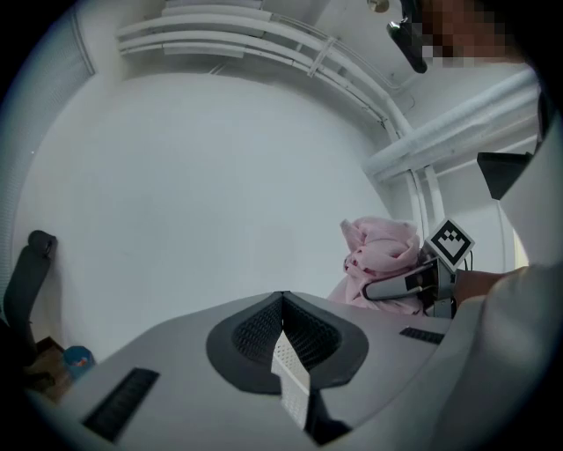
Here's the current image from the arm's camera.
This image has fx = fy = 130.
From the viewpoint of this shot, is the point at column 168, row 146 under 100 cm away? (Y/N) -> Y
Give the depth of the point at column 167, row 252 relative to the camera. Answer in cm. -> approximately 49.2 cm
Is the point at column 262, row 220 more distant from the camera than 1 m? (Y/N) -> N
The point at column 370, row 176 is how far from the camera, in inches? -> approximately 44.6 in
